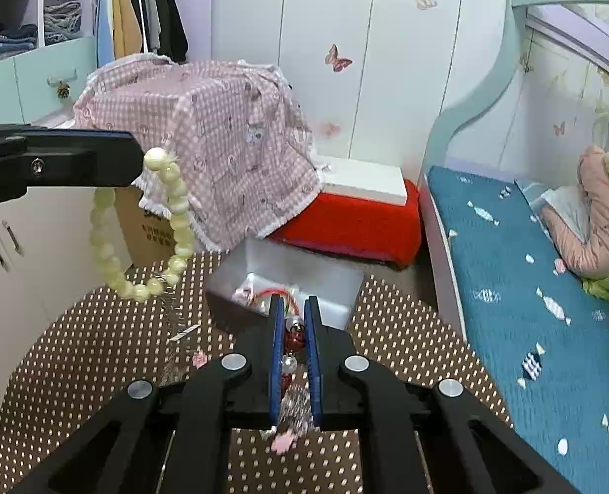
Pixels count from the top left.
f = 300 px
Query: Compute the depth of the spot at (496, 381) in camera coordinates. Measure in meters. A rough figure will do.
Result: about 0.55 m
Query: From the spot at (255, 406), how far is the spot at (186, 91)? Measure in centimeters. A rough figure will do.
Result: about 84 cm
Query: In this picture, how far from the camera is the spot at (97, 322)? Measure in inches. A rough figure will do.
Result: about 12 in
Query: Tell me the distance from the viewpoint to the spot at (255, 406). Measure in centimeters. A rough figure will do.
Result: about 7 cm
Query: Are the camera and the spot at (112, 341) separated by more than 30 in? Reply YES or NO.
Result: NO
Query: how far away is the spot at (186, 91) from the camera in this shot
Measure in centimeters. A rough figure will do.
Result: about 70 cm
